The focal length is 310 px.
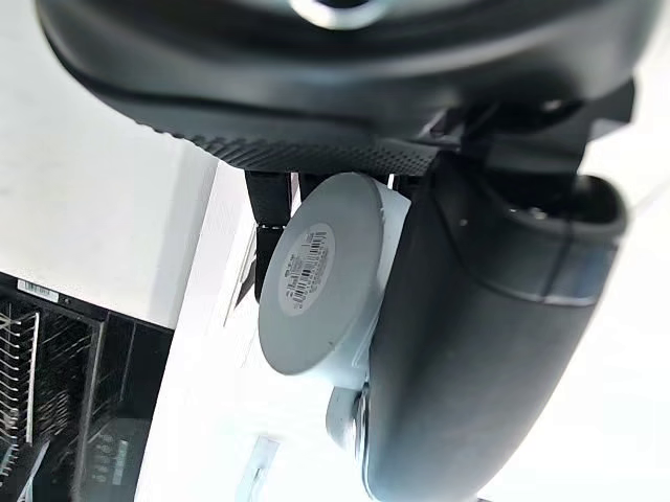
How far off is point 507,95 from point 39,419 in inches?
32.25

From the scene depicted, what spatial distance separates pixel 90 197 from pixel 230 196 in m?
0.200

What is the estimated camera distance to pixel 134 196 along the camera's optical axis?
40.6 cm

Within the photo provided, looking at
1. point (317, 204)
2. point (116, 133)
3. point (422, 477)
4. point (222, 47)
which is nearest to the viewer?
point (222, 47)

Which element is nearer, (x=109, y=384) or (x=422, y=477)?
(x=422, y=477)

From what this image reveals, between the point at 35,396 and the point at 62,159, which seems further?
the point at 35,396

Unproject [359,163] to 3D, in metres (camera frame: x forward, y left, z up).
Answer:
(0.091, -0.003, 0.030)

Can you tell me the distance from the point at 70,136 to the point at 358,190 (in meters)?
0.479

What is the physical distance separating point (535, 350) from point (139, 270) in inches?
19.86

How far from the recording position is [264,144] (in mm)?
76

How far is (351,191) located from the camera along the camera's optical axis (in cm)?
8.9

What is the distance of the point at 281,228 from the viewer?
14.0 centimetres

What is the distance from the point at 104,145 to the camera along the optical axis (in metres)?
0.388

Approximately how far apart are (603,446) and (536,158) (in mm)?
1041

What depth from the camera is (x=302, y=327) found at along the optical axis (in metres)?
0.086

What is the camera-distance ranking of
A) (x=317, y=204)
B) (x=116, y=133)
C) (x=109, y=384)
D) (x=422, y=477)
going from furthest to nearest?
(x=109, y=384) → (x=116, y=133) → (x=317, y=204) → (x=422, y=477)

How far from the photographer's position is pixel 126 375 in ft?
1.621

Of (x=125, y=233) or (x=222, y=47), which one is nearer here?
(x=222, y=47)

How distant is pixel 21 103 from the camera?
37.3 cm

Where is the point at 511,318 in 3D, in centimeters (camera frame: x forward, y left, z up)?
(4.6, -2.4, -0.8)

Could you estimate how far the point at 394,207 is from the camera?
3.13 inches

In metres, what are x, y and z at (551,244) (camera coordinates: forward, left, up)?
(0.041, -0.026, 0.003)

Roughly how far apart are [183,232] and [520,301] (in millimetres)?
451
